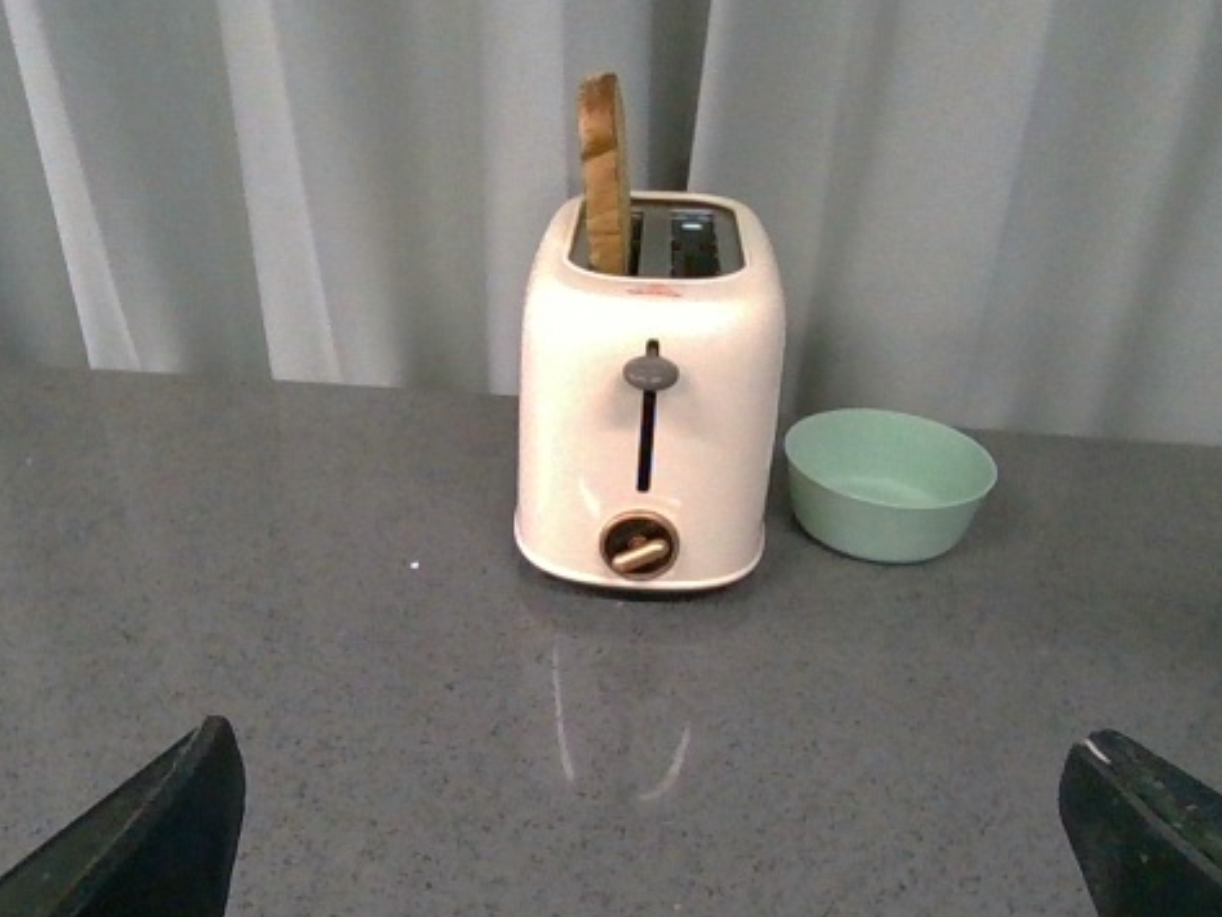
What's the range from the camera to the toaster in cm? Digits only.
45

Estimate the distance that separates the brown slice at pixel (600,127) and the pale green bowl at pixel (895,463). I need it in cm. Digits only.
29

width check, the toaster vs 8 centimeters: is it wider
yes

